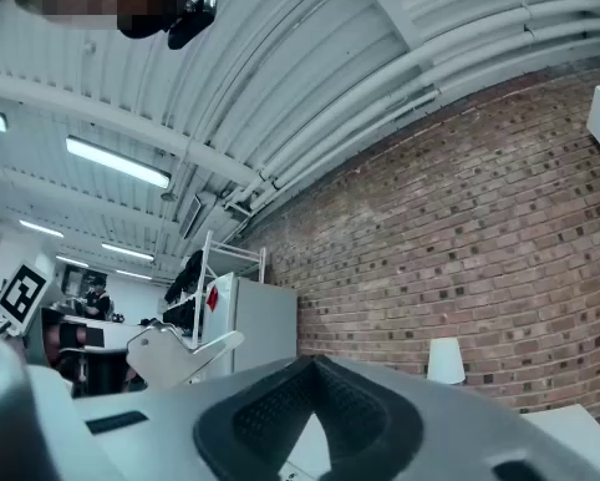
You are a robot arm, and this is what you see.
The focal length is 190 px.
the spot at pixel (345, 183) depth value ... 1.488 m
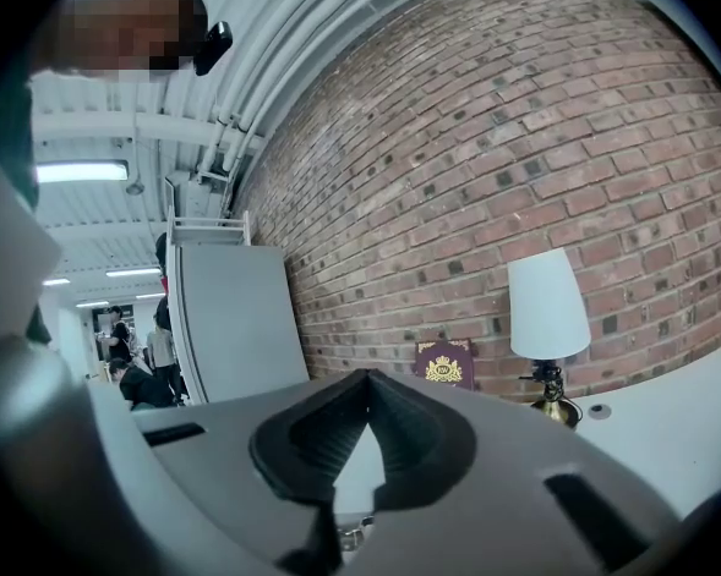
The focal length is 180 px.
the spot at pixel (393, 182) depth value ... 0.549 m
